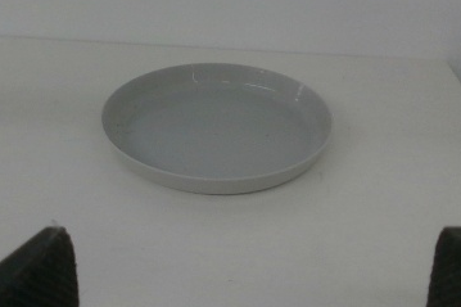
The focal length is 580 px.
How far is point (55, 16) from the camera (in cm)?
62.1
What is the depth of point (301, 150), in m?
0.45
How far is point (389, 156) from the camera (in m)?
0.46
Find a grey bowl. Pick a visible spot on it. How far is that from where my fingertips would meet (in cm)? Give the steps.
Where the fingertips would meet: at (250, 276), depth ~ 11.9 cm
Grey bowl: at (217, 126), depth ~ 47.9 cm
Forward = object depth - fingertip depth = 47.9 - 11.9 = 36.0 cm
Right of the fingertips ~ -0.5 cm
Down from the fingertips ~ -2.7 cm
Distance = sqrt(forward**2 + right**2 + down**2) = sqrt(36.0**2 + (-0.5)**2 + (-2.7)**2) = 36.1 cm
